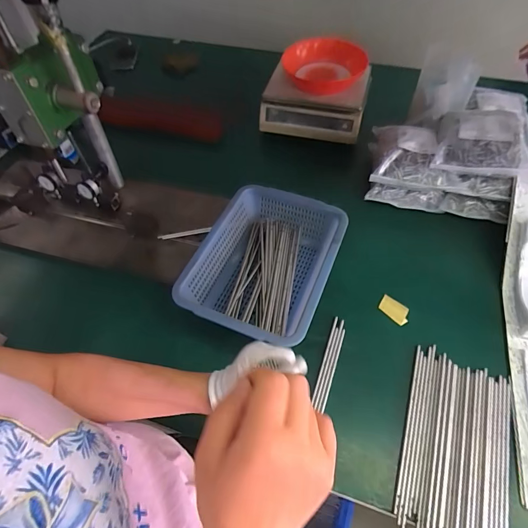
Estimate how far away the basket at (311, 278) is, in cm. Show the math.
Opposite edges: (285, 191), (231, 330)
Actual size ≈ 28.0 cm
Size in the image = √((285 - 231)² + (330 - 191)²) = 149 px
Focal length ≈ 340 px
Distance from the camera = focal length × actual size / size in the image = 340 × 28.0 / 149 = 63.9 cm
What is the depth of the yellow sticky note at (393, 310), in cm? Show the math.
Opposite edges: (380, 301), (407, 321)
Actual size ≈ 6.1 cm
Size in the image = √((407 - 380)² + (321 - 301)²) = 34 px
Distance from the camera = focal length × actual size / size in the image = 340 × 6.1 / 34 = 61.0 cm
